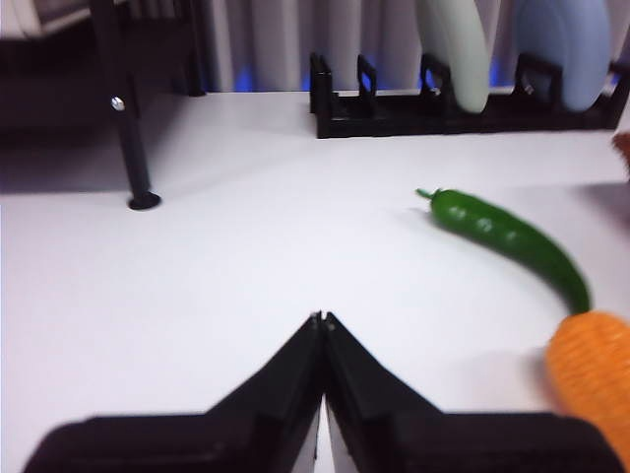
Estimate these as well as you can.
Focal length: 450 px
For the fingertips to be even with the whole cucumber seen at (511, 242), the arm must advance 0.196 meters.
The gripper is lined up with the corn seen at (597, 380) once it moves 0.122 meters to the right and 0.058 meters down.
Relative to the jaws, the side-to-side position of the whole cucumber seen at (511, 242) is 0.140 meters to the right.
